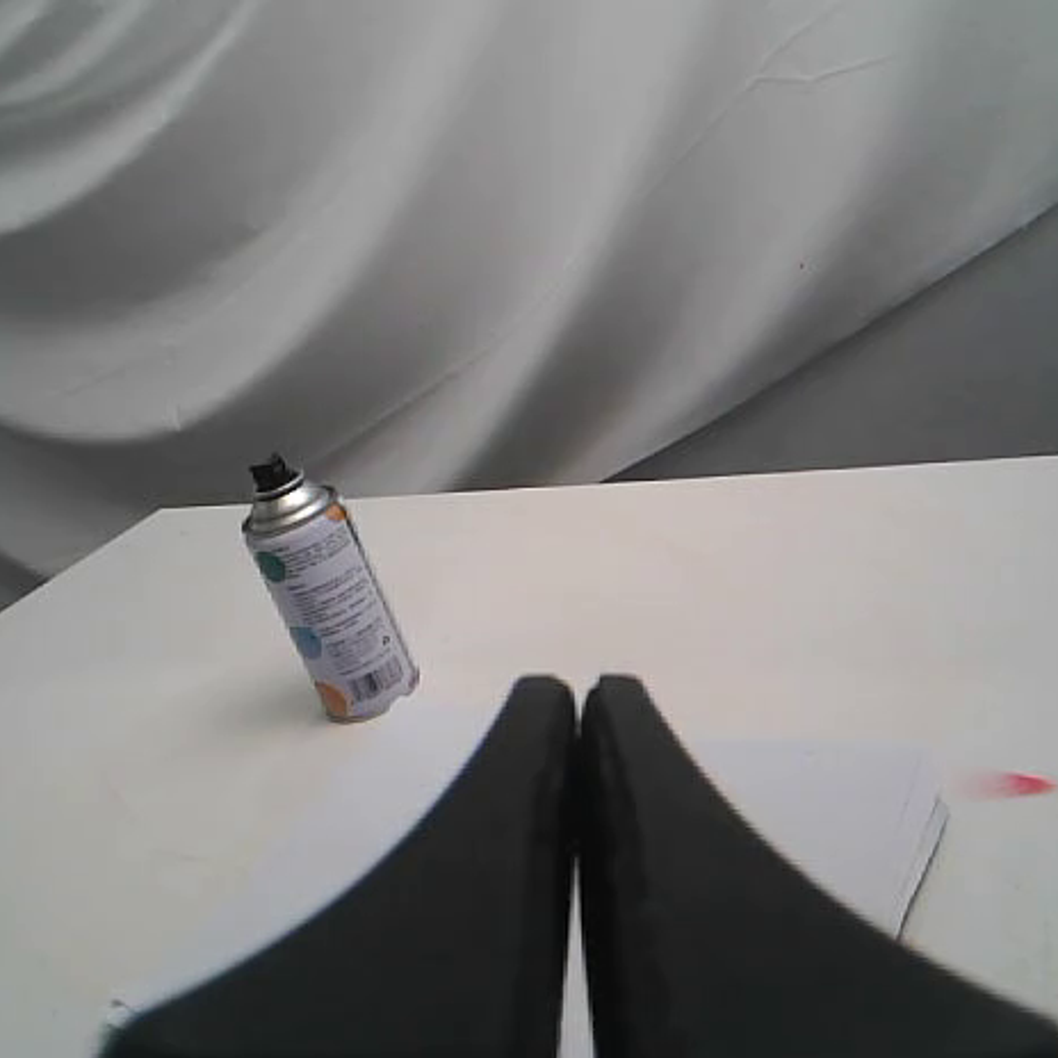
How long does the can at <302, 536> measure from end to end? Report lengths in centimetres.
Roughly 16.1 centimeters.
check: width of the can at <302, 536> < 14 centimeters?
Yes
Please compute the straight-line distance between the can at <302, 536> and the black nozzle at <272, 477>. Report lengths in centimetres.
Looks like 3.9 centimeters.
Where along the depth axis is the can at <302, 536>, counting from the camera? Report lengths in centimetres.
Approximately 62.5 centimeters.
